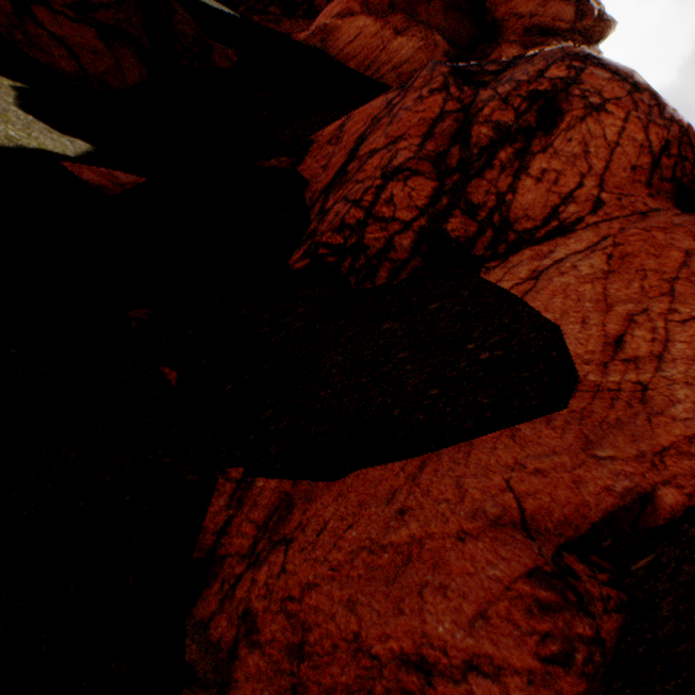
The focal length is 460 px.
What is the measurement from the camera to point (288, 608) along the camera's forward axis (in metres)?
3.06

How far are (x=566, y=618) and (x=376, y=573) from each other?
124cm

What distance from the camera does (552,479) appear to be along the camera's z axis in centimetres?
344

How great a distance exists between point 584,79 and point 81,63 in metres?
9.42

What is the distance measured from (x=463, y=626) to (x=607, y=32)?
916 inches

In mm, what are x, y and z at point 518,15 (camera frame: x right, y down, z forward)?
(6568, -12636, 19245)

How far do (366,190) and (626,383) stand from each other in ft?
12.1

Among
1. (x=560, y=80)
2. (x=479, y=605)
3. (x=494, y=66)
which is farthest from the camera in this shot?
(x=494, y=66)

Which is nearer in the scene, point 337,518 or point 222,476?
point 337,518

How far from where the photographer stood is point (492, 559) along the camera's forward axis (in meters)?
3.07

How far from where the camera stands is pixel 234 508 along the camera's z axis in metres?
3.77

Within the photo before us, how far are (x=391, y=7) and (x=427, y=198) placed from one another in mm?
18546

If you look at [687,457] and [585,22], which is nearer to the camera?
[687,457]

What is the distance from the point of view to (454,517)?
3268mm

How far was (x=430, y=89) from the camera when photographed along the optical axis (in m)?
7.04

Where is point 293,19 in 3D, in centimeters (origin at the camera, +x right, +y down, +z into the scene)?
(-373, -2237, 3440)

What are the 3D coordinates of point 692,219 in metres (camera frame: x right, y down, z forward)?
(3.81, -1.38, 5.31)

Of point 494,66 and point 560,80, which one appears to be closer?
point 560,80

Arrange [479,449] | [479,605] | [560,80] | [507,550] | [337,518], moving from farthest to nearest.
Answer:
1. [560,80]
2. [479,449]
3. [337,518]
4. [507,550]
5. [479,605]

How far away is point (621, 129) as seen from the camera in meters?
5.89

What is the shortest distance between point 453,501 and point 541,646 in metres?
1.04

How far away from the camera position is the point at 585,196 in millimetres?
5653

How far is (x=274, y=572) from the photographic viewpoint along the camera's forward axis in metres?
3.27
